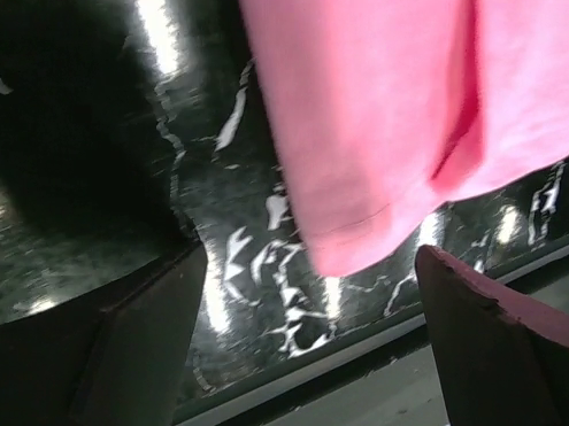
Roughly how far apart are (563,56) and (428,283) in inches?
4.09

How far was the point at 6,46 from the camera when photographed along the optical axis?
10.2cm

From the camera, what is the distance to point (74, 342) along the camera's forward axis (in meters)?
0.071

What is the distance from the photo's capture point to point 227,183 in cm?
14.5

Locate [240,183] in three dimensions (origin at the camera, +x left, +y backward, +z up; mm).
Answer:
(14, -147, 10)

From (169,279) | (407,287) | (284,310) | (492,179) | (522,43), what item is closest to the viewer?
(169,279)

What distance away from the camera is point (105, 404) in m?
0.081

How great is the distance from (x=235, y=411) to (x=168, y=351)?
124mm

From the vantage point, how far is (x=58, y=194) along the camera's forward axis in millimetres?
125

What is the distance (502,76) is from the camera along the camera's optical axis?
0.478 ft

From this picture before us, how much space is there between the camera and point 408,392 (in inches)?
11.24

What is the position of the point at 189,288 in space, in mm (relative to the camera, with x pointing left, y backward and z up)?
(28, -135, -22)

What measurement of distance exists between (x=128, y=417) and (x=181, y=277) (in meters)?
0.041

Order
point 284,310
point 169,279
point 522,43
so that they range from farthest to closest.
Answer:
1. point 284,310
2. point 522,43
3. point 169,279

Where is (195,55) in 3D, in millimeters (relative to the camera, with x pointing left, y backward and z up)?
(23, -119, 42)

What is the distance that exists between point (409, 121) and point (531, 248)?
166 millimetres

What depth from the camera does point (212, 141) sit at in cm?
13.5

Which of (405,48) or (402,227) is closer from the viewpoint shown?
(405,48)

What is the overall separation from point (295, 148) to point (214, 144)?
2.5 centimetres

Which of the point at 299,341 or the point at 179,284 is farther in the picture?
the point at 299,341

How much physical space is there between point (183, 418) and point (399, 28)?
0.183 meters

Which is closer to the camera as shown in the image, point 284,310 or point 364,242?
point 364,242

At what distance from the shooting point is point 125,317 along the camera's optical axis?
3.49 inches
